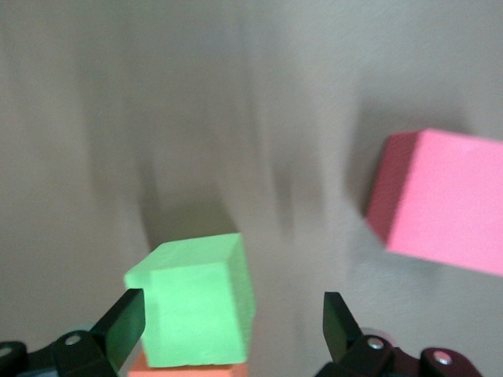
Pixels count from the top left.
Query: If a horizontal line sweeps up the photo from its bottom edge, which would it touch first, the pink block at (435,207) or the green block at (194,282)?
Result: the green block
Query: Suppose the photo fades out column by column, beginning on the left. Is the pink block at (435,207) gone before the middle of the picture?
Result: no
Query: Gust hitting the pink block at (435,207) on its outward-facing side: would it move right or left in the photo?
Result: left
